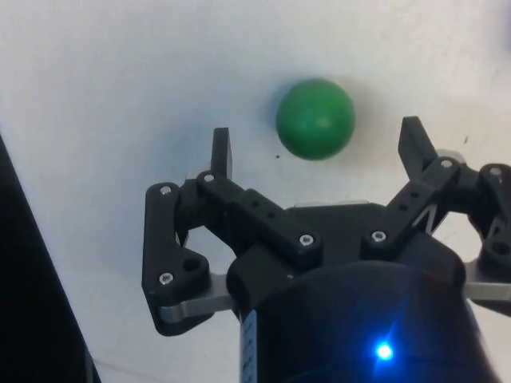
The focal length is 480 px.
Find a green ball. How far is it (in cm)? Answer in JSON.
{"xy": [316, 111], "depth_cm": 25.0}
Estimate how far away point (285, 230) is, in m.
0.139
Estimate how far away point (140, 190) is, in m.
0.348
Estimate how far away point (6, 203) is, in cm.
36.7
